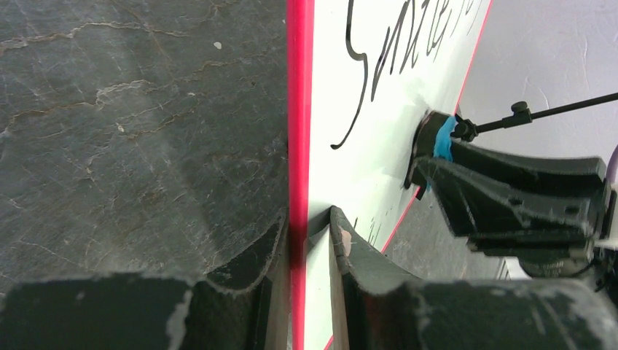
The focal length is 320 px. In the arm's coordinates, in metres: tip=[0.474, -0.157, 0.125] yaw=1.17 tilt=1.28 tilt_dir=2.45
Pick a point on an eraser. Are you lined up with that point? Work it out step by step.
Eraser: at (443, 137)
Going straight down, the gripper lands at: (199, 233)
Gap right in the image: about 0.138 m
Gap up in the image: about 0.077 m
Image right, in the arm's axes = (cos(yaw), sin(yaw)) = (cos(1.17), sin(1.17)) = (0.390, 0.921)
Image up, in the arm's axes = (-sin(yaw), cos(yaw)) = (-0.921, 0.390)
Move = gap right * image right + gap up * image up = 0.138 * (0.390, 0.921) + 0.077 * (-0.921, 0.390) = (-0.017, 0.157) m
Goal = tip + move = (0.474, -0.157) + (-0.017, 0.157) = (0.457, 0.000) m
Distance to move = sqrt((-0.017)^2 + 0.157^2) = 0.158 m
Lined up (within 0.02 m)? 0.158 >= 0.02, so no
